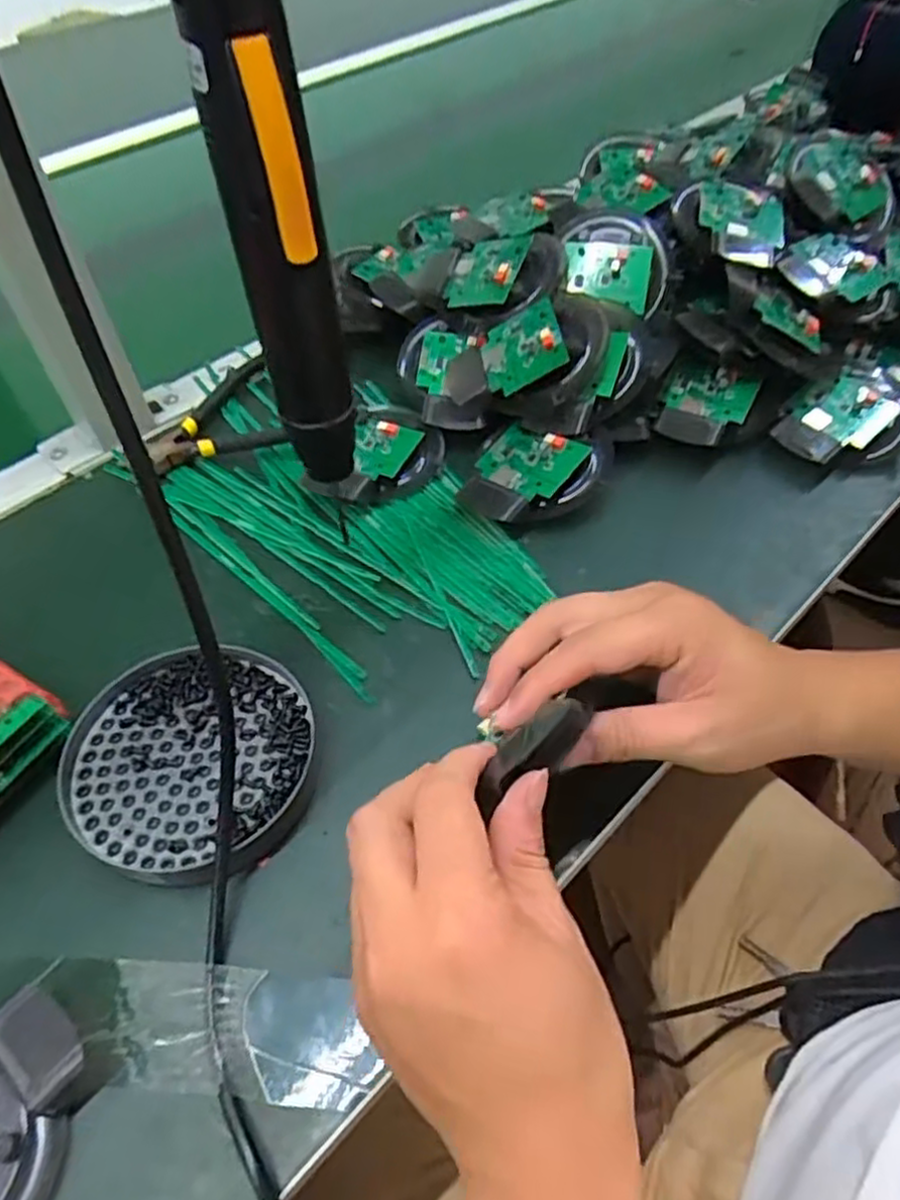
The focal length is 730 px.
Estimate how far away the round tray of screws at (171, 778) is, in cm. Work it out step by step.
Edges: (57, 768), (313, 766)
True size ≈ 12.2 cm
Size in the image = √((313 - 57)² + (768 - 766)²) = 256 px
Distance from the camera = focal length × true size / size in the image = 730 × 12.2 / 256 = 34.8 cm
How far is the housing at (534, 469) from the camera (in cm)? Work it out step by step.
Edges: (469, 476), (606, 475)
True size ≈ 8.4 cm
Size in the image = √((606 - 469)² + (476 - 475)²) = 137 px
Distance from the camera = focal length × true size / size in the image = 730 × 8.4 / 137 = 44.8 cm
